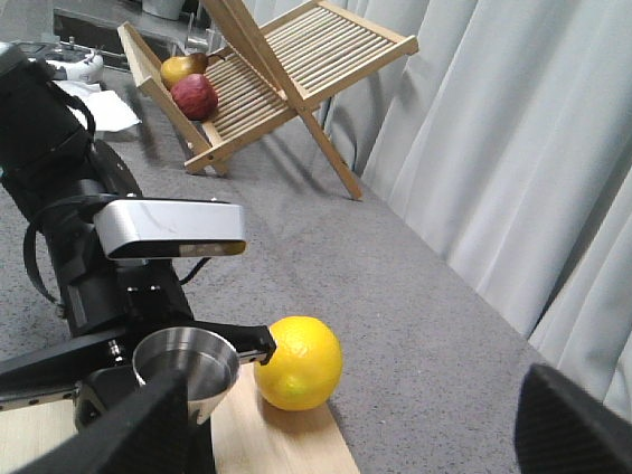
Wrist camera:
Input: What's the sideways correction so the jaws line up with the jigger?
(A) 8.0 centimetres left
(B) 8.0 centimetres right
Output: (A) 8.0 centimetres left
Input: After a 30 centimetres push forward along its pointing axis, is the end effector still shy of the jigger?
(A) No
(B) Yes
Output: (A) No
